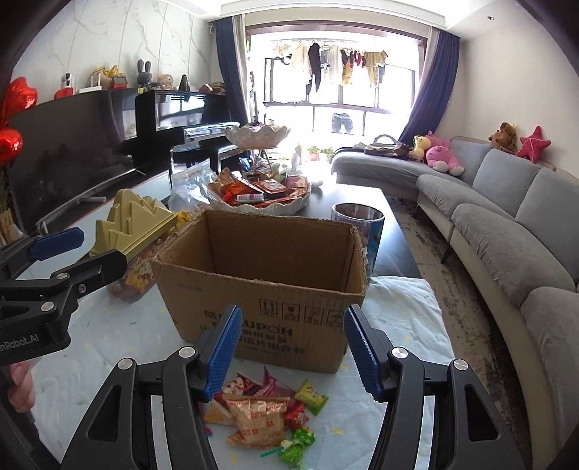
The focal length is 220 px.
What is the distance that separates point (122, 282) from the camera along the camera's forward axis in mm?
326

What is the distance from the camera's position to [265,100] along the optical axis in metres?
3.479

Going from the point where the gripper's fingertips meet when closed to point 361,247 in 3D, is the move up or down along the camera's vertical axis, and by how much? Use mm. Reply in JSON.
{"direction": "up", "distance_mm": 38}

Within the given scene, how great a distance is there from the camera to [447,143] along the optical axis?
1892 millimetres

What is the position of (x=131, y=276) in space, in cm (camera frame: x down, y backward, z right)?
(5.1, -33.1, -29.7)

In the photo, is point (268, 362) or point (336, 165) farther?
point (336, 165)

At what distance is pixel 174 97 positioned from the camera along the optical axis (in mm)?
1414

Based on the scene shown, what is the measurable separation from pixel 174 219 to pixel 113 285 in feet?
0.645

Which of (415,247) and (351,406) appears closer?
(351,406)

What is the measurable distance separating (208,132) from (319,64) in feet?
6.504

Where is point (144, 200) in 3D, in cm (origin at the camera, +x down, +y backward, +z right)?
(-9.8, -37.3, -29.9)

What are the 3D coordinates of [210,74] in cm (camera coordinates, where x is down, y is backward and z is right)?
(-231.7, -213.6, -108.2)

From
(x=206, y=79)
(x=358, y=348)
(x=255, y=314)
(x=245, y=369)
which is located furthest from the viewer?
(x=206, y=79)

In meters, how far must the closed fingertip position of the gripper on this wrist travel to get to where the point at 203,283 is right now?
0.115

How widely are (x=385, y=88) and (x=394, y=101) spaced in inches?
10.04

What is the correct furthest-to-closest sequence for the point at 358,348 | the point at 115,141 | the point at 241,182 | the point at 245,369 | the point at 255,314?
the point at 115,141 > the point at 241,182 > the point at 245,369 > the point at 255,314 > the point at 358,348

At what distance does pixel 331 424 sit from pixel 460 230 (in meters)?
1.120

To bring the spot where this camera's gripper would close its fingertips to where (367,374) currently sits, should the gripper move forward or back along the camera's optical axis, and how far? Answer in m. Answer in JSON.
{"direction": "back", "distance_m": 0.054}

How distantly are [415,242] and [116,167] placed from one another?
2364 millimetres

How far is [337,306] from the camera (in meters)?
0.186

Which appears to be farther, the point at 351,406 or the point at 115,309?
the point at 115,309

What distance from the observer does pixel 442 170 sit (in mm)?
1645

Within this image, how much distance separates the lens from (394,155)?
1789 mm

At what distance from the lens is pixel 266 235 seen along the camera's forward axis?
1.080 feet

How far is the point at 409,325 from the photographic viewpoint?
0.323 metres

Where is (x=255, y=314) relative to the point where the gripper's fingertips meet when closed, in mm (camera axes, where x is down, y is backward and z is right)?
(28, -82, -38)

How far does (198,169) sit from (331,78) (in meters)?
2.957
